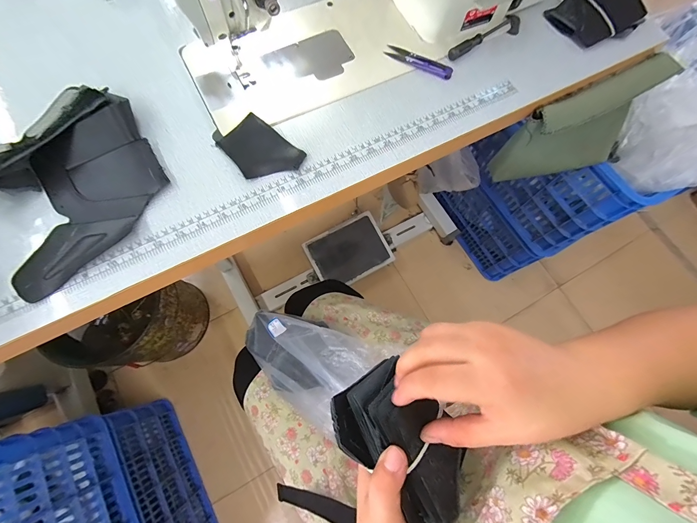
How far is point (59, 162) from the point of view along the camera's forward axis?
14.38 inches

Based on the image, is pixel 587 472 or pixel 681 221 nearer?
pixel 587 472

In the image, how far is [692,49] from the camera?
22.52 inches

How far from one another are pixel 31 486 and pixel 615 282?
6.395 ft

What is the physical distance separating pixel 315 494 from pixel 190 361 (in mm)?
737

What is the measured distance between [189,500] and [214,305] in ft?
1.788

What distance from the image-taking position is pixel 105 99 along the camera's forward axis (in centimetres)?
37.7

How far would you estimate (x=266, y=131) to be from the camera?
0.387 meters

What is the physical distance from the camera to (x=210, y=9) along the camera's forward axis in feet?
0.986

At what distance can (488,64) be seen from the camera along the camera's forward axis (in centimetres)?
46.7

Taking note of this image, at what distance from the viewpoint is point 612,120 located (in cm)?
52.7

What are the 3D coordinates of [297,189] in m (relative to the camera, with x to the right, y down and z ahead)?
(-0.063, -0.089, 0.378)

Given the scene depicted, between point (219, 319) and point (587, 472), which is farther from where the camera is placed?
point (219, 319)

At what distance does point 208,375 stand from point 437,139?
998 mm

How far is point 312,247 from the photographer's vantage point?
1.047 meters

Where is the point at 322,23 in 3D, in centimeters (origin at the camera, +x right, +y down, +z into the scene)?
(-3.9, -35.0, 45.1)

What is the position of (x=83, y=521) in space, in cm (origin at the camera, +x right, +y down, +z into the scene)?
(-47.3, 46.4, 54.7)

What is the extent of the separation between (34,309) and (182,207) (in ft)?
0.596

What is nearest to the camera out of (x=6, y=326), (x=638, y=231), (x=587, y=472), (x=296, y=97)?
(x=587, y=472)

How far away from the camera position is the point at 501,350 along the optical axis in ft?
0.655

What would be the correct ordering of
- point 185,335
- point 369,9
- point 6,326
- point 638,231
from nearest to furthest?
point 6,326, point 369,9, point 185,335, point 638,231

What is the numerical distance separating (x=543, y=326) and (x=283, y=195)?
110.8 centimetres
